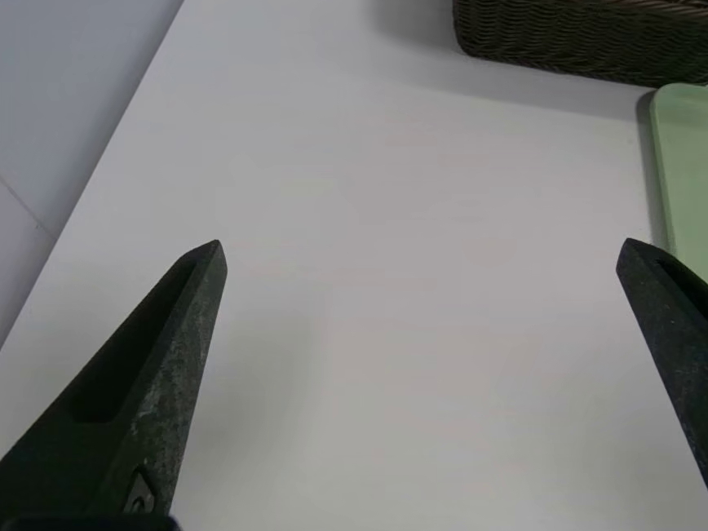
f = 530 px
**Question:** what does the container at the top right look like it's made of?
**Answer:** It looks like woven wicker or a wicker-style plastic.

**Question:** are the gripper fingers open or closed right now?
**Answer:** Open, wide apart

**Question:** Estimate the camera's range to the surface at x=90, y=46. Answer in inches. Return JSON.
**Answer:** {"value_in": 15.6}

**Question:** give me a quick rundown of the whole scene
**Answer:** The view looks down on a mostly bare white surface, with two dark gripper fingers coming in from the left and right. A dark brown woven basket is partly visible at the top right, and a light green flat item with rounded corners is cut off at the right edge.

